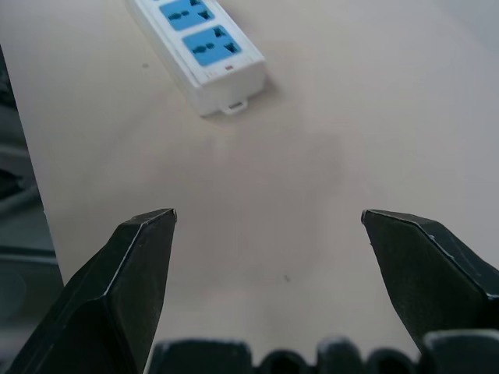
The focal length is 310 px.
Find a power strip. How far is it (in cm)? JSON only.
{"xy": [215, 62], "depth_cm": 21.5}
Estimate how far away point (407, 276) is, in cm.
7.8
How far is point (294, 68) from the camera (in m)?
0.26
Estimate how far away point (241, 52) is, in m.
0.22
